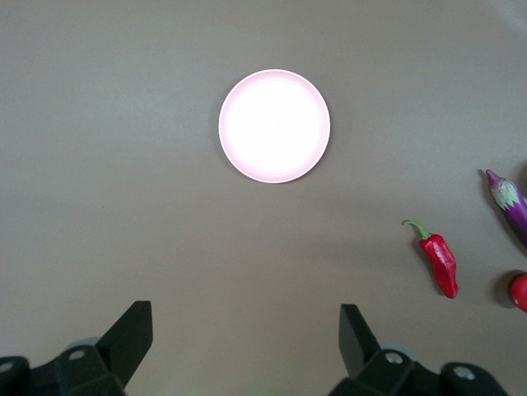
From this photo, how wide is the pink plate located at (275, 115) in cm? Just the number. 19.8
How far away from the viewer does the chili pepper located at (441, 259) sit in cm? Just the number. 58.5
